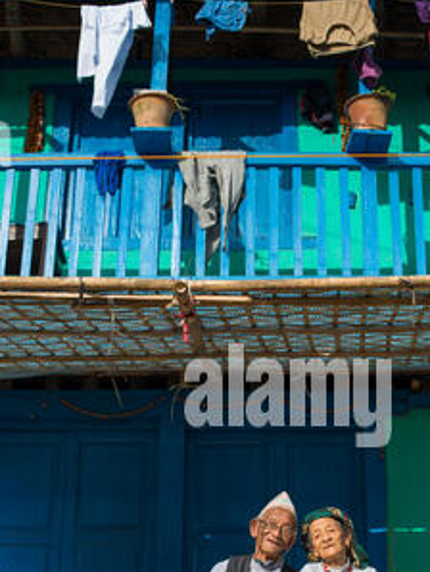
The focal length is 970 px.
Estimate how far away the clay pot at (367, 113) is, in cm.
738.7
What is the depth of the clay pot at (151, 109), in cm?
728.5
